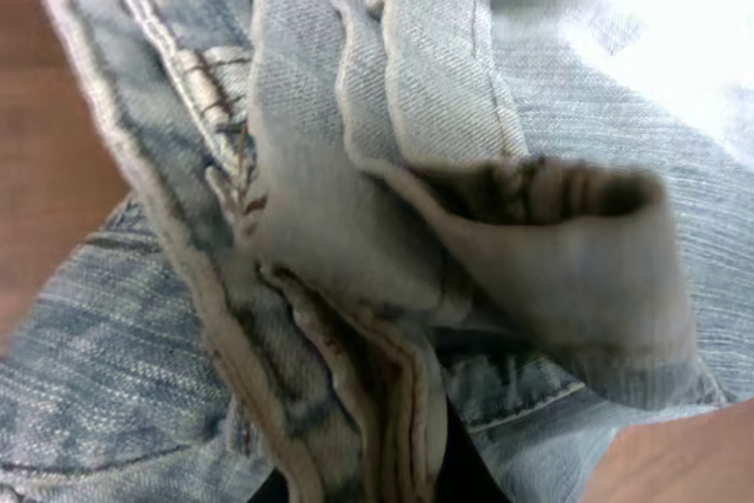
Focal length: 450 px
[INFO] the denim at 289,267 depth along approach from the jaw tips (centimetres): 1.3
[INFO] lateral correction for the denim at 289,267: left
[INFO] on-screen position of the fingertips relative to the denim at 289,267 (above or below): below
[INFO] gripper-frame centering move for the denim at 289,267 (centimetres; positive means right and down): (-1.9, -2.8)
